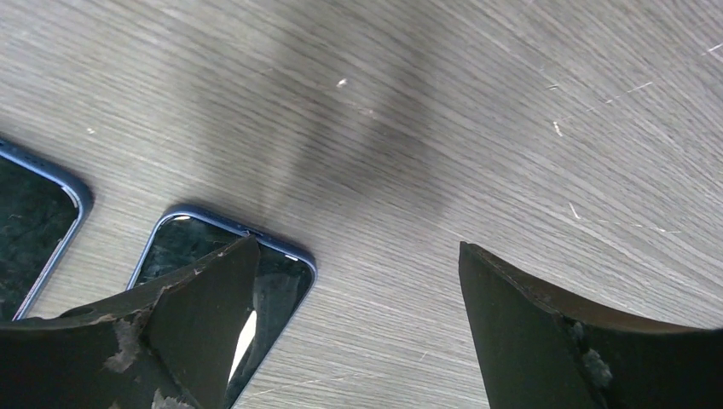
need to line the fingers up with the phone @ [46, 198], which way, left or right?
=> Going by the photo, left.
